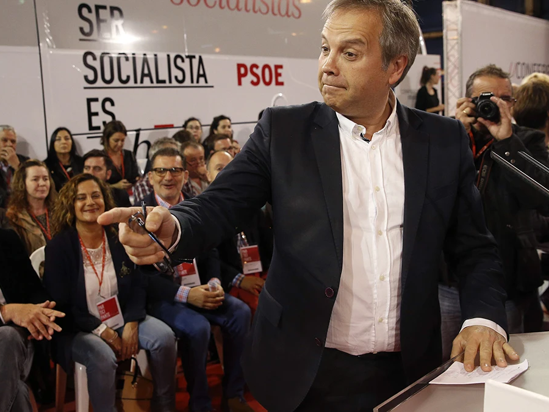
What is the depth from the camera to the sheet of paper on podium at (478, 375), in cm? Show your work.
Opposite edges: (429, 383), (527, 361)
Real span across the view ≈ 19.5 cm
Span in pixels = √((527 − 429)² + (383 − 361)²) = 100 px
Focal length ≈ 600 px
Depth = focal length × real span ÷ span in pixels = 600 × 19.5 ÷ 100 = 117.0 cm
